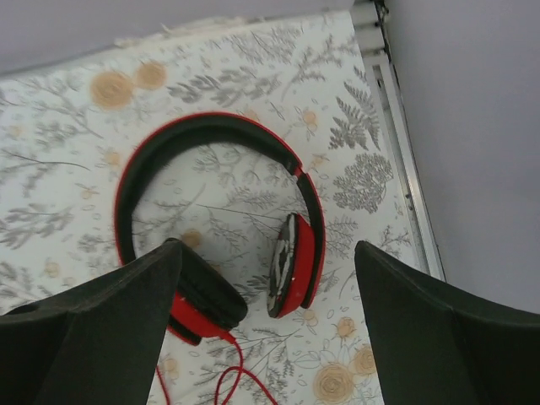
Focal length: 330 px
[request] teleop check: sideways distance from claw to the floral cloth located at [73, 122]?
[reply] Just about 18.7 cm left.
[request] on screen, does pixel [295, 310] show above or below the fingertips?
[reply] In the camera image, pixel [295, 310] is below the fingertips.
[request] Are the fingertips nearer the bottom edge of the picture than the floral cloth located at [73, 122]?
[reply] Yes.
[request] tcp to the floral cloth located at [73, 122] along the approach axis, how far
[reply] Around 18.0 cm to go.
